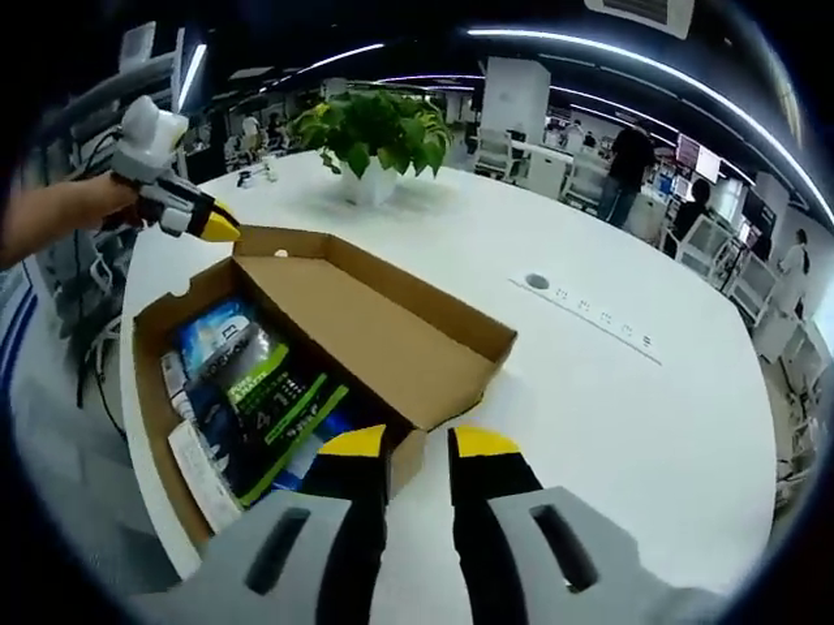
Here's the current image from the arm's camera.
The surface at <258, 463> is 53 mm above the work surface.
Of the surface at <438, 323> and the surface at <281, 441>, the surface at <281, 441> is higher.
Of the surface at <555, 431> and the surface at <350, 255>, the surface at <555, 431> is lower.
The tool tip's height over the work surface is 107 mm.
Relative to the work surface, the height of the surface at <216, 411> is 45 mm.
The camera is 232 mm above the work surface.
